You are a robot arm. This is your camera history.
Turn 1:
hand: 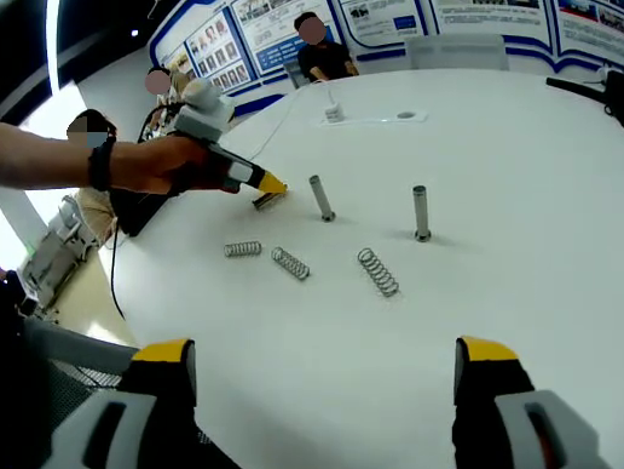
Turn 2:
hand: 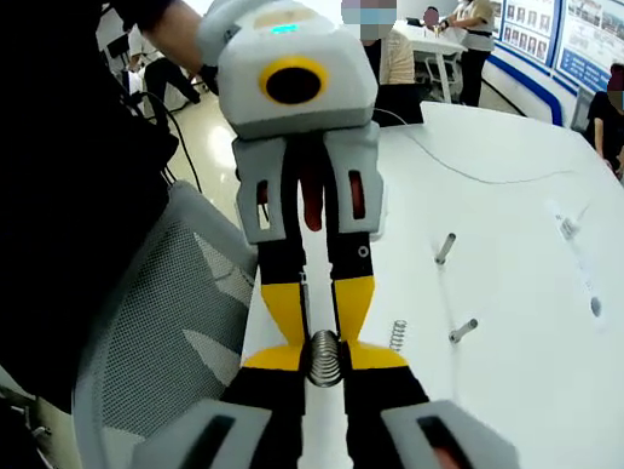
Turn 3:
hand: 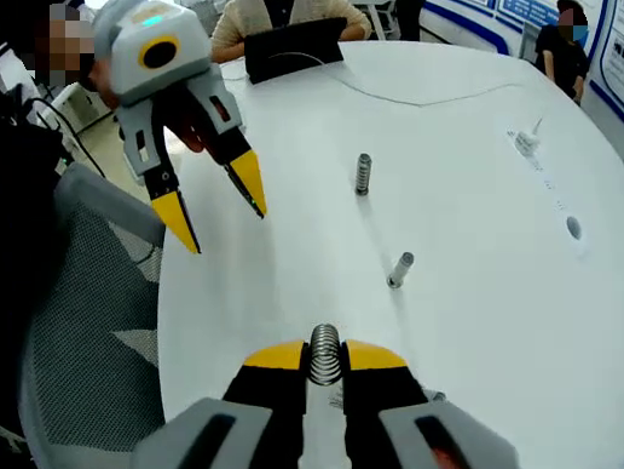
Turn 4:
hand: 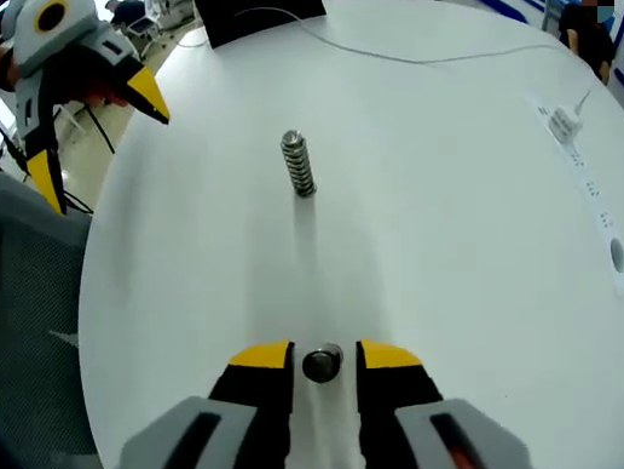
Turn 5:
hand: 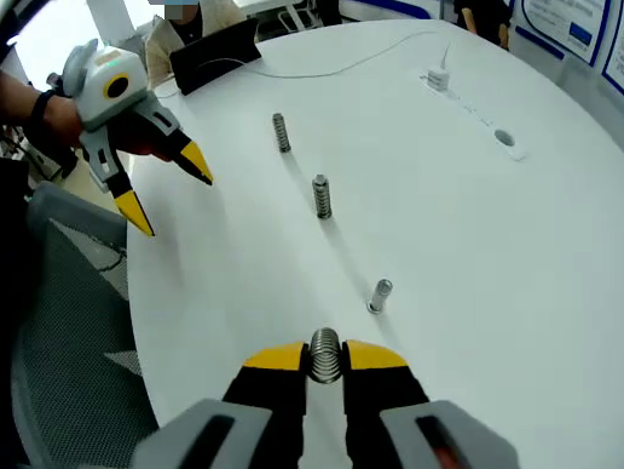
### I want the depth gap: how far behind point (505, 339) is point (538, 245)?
3.8 cm

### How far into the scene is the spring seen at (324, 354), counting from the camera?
10.9 cm

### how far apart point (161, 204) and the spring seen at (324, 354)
32.2 cm

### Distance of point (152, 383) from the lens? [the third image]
24.8 cm

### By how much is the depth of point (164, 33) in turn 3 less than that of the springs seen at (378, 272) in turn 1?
12.3 cm

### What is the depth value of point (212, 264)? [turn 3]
27.6 cm

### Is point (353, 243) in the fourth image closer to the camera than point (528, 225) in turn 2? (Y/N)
Y

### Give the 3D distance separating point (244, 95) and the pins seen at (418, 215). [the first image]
334.2 cm

